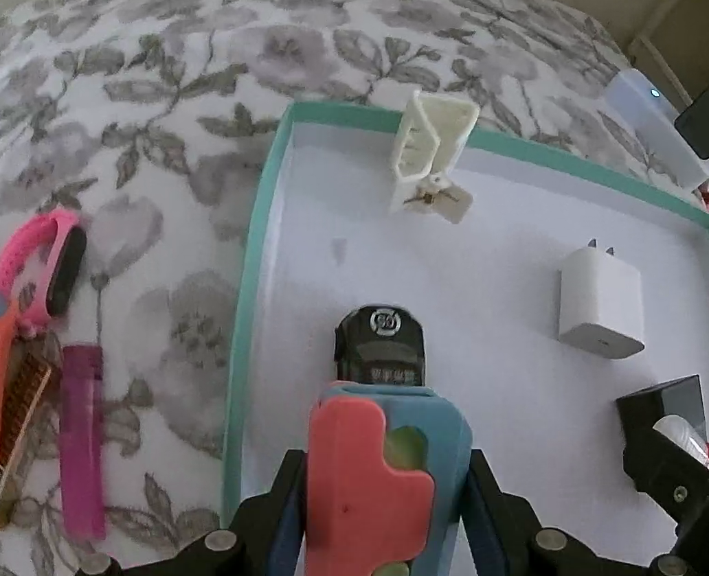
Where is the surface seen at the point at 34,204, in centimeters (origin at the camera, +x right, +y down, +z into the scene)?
(-18.0, -5.5, 18.5)

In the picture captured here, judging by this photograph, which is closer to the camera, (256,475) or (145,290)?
(256,475)

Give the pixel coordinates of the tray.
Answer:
[271,211]

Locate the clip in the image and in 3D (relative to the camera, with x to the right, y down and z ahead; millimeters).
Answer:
(430, 156), at (30, -55, 166)

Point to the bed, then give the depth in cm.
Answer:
(161, 86), 22.7 cm

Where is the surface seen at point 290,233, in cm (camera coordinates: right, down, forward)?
(-2.9, -2.5, 19.1)

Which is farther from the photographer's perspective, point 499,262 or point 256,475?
point 499,262

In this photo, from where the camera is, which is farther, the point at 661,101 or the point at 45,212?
the point at 661,101

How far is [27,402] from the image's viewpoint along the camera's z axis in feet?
0.435

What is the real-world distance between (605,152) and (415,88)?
0.477ft

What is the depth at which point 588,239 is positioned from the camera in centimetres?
21.7

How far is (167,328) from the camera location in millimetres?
168

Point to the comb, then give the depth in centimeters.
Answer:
[81, 438], 13.6 centimeters

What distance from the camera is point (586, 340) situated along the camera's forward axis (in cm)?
17.7

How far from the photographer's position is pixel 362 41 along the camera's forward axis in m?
0.256

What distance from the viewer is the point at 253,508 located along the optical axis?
82 millimetres

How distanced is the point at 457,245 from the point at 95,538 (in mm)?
210

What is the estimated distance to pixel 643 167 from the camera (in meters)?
0.267

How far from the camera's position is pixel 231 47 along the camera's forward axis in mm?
246

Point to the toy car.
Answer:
(379,348)

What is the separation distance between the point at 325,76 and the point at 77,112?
6.37 inches

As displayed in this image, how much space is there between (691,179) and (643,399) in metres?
0.234
